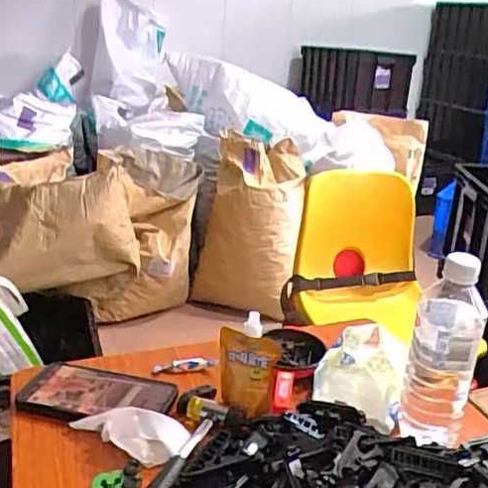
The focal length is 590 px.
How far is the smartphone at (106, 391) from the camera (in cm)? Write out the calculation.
Opposite edges: (25, 384), (169, 411)
Real size across the view ~ 16.1 cm
Size in the image = sqrt((169 - 25)**2 + (411 - 384)**2) = 147 px
Depth = focal length * real size / size in the image = 590 * 16.1 / 147 = 64.6 cm
